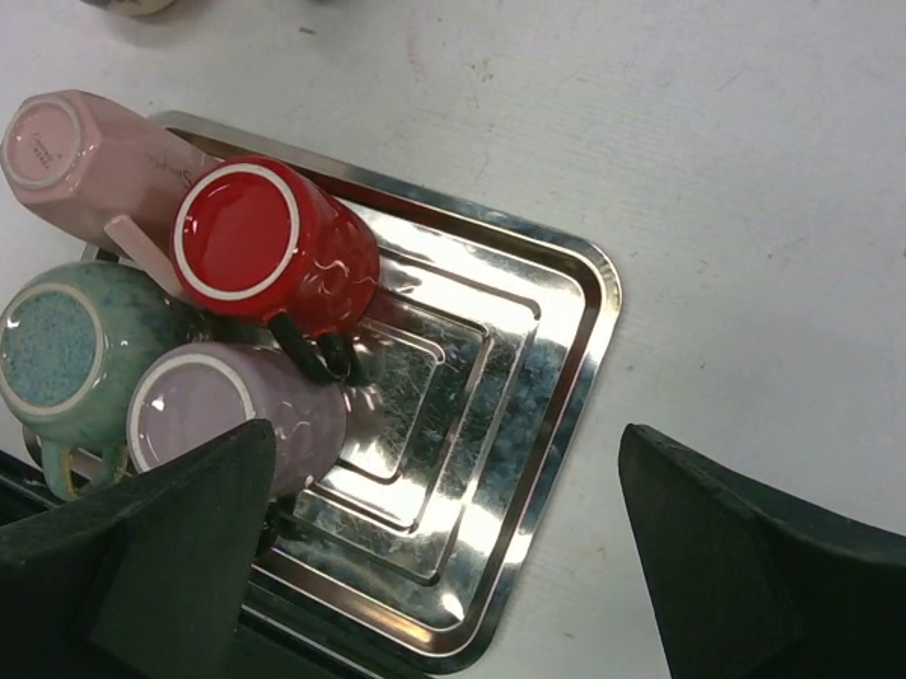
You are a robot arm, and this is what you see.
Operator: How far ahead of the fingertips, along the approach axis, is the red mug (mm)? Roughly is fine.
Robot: 142 mm
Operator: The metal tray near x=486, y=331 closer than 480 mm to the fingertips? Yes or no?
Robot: yes
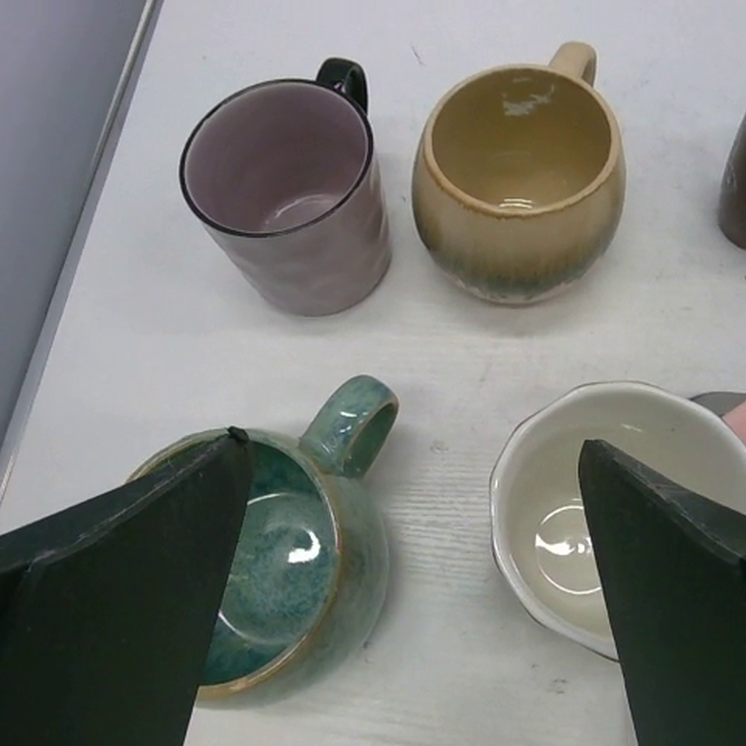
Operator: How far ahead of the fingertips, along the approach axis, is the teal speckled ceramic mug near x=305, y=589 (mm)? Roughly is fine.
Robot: 20 mm
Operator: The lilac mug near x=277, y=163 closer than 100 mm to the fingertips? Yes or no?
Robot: no
